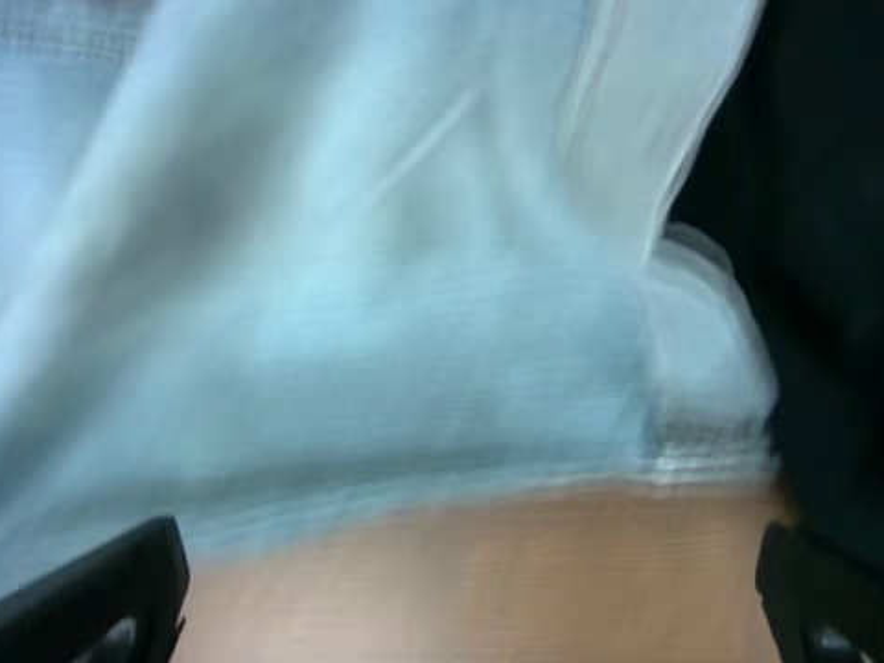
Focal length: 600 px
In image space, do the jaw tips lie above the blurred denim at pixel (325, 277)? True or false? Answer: false
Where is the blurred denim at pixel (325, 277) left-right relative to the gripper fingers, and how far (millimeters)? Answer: left: 55 mm
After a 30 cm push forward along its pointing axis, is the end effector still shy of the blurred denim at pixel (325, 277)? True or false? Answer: false
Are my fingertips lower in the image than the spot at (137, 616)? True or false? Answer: false
